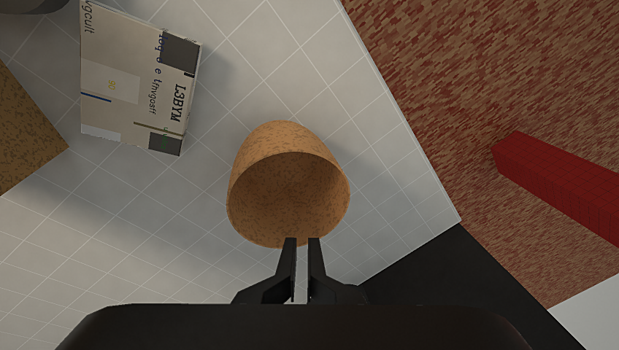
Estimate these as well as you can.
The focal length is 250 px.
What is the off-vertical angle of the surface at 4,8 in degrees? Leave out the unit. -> 90
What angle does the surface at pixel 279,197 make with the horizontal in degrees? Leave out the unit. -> 79
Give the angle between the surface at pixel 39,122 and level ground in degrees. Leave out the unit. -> 90
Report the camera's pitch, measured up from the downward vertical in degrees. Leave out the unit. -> 34
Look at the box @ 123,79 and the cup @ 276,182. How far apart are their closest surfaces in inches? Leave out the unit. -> 1.5
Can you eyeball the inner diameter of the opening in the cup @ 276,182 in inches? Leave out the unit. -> 3.0
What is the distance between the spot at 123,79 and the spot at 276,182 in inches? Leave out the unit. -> 5.0
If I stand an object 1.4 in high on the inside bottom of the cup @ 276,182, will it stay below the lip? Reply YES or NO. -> YES.
